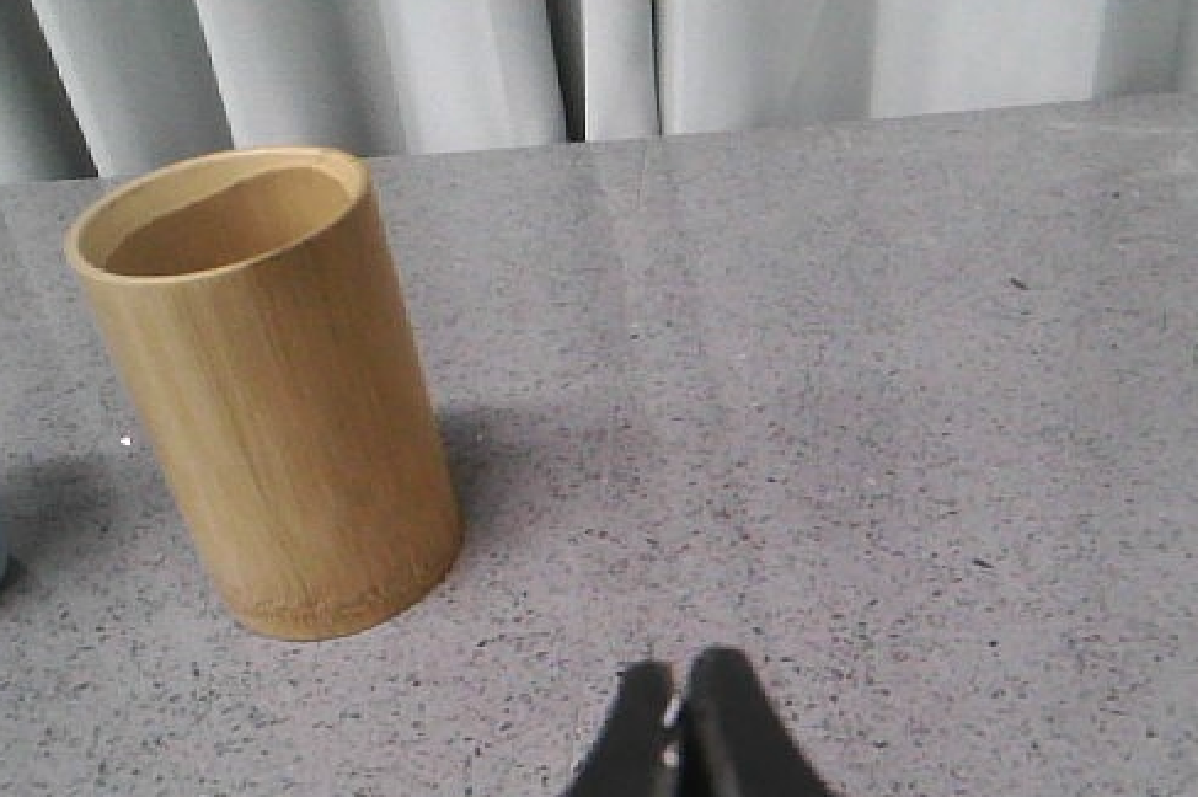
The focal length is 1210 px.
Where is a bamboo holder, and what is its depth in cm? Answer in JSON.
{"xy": [234, 271], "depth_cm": 30.1}
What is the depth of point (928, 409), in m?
0.444
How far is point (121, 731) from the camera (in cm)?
35.1
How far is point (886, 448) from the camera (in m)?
0.427
